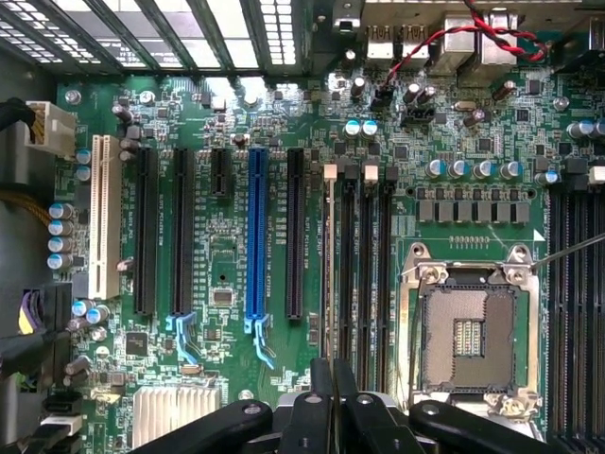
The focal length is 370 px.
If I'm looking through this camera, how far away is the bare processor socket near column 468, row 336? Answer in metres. Approximately 0.202 metres
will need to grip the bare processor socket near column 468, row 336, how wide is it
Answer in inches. Approximately 1.9 inches
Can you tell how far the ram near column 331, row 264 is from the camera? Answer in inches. Approximately 7.8 inches
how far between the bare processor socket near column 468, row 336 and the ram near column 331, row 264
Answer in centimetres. Approximately 8.5 centimetres
